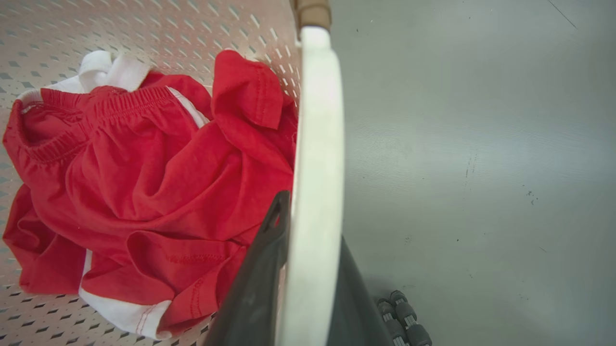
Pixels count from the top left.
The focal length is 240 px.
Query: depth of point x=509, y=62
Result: Maybe 31.1 cm.
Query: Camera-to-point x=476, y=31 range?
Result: Looks like 31.4 cm.
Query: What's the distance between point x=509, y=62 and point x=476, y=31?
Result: Around 6.2 cm, point to point.
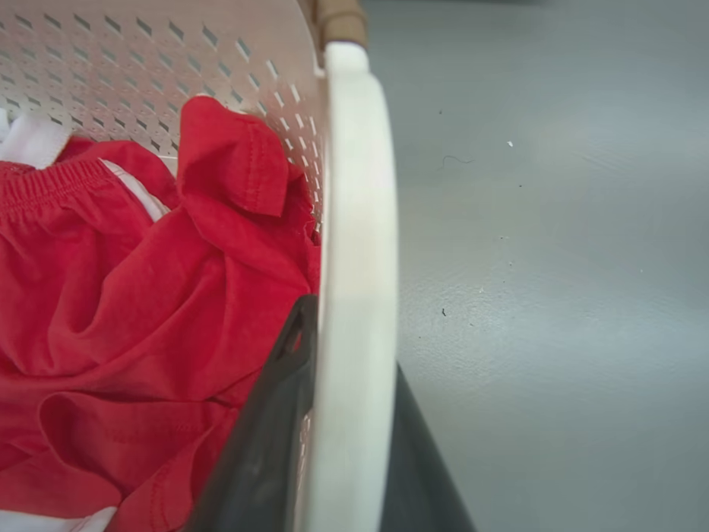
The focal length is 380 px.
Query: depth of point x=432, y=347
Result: Maybe 20.5 cm.
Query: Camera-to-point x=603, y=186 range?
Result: Looks like 21.7 cm.
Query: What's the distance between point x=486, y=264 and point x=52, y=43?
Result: Around 22.5 cm, point to point.
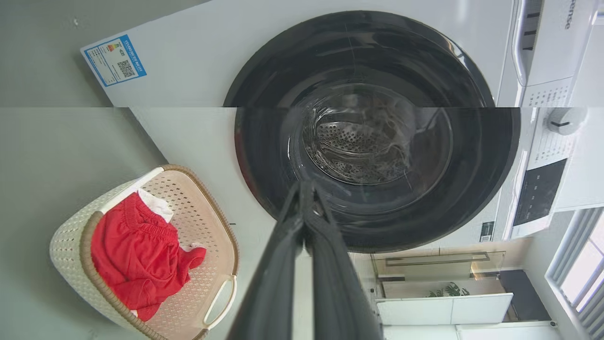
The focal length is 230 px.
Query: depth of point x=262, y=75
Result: Maybe 38.6 cm.
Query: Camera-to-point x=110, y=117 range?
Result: Looks like 48.0 cm.
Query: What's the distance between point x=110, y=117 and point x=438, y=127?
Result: Around 64.9 cm, point to point.
